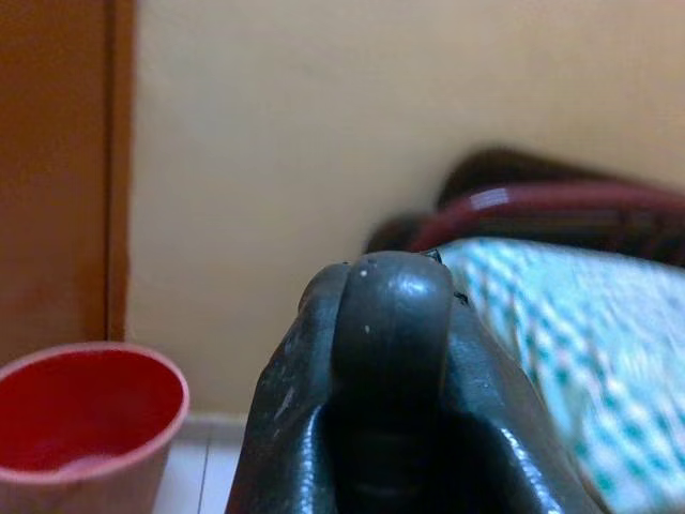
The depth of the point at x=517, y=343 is 49 centimeters.
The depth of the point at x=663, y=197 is 79 centimeters.
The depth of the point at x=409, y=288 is 6 centimeters.
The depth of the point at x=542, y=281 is 55 centimeters.
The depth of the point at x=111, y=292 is 80 centimeters.
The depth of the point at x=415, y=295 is 6 centimeters.
